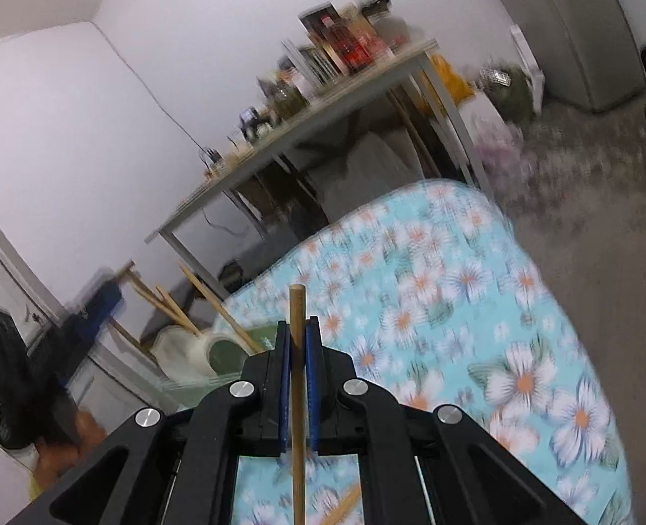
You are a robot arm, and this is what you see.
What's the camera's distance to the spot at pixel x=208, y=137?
2143mm.
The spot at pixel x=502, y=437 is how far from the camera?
It's roughly 183mm from the lens.
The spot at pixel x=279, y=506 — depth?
About 238mm.
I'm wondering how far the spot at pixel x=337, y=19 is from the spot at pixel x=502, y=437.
My estimate is 1806mm.
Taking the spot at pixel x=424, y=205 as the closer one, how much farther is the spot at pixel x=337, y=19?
765mm, approximately.
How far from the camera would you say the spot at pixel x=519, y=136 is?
Maybe 1049mm.
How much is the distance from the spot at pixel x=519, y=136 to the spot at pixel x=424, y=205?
I get 995mm.
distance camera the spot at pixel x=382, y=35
Around 1510mm.
